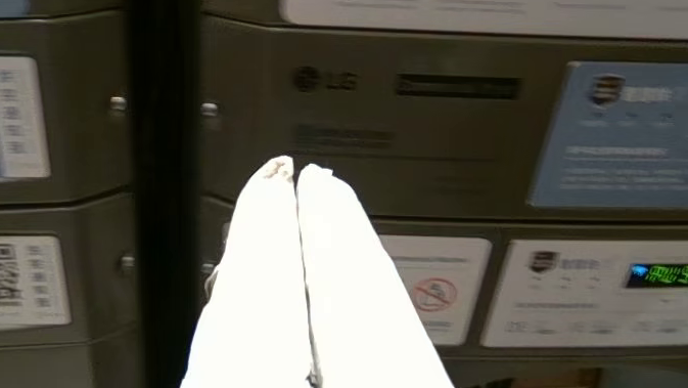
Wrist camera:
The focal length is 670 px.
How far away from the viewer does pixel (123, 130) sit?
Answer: 458 mm.
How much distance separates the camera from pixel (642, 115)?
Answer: 476 mm.
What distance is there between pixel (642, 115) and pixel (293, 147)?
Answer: 225 mm.
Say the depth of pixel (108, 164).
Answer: 461 mm.
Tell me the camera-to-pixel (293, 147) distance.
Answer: 454 mm.
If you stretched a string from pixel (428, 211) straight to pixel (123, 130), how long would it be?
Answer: 221 mm.
